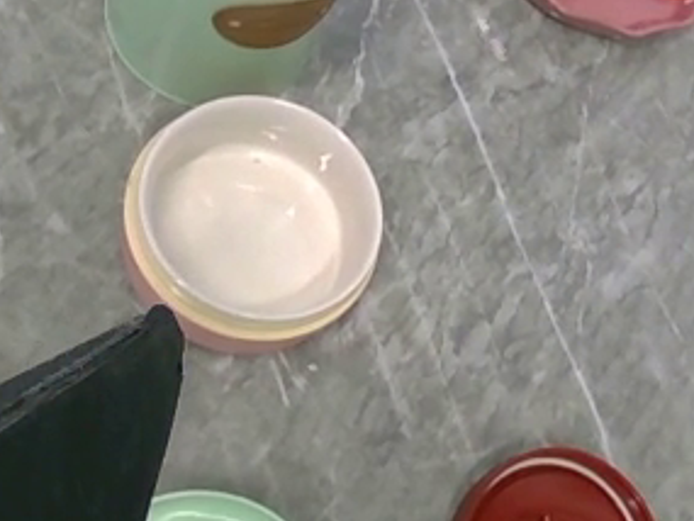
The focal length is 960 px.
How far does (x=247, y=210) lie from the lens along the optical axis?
0.469 meters

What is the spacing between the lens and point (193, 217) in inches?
18.01

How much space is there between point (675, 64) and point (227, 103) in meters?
0.330

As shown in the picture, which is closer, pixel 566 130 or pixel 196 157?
pixel 196 157

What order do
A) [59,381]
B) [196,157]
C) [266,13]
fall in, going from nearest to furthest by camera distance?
[59,381] → [266,13] → [196,157]

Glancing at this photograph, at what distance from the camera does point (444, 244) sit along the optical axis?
520 millimetres

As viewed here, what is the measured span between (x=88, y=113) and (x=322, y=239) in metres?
0.130

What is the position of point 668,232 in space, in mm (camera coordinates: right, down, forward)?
(199, -17, 570)

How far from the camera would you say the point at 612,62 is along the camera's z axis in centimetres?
60.0

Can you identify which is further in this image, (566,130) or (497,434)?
(566,130)

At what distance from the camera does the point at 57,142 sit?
47.6 cm

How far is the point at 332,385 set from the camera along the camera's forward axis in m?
0.476

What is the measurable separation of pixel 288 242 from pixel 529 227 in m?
0.150

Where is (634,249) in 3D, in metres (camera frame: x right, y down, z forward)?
(0.173, -0.006, 0.558)

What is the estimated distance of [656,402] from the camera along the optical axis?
1.733 ft

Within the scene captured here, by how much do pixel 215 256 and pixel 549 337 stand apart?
189 mm

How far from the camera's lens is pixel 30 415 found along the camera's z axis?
0.357 feet

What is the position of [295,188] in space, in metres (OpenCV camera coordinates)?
(-0.024, -0.036, 0.477)

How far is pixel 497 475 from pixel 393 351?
0.268 ft

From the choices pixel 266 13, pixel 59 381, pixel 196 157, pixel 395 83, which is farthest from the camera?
pixel 395 83

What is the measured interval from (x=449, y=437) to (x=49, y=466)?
388 millimetres

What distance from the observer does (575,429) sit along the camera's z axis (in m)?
0.508

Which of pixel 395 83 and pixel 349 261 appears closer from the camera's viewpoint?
pixel 349 261
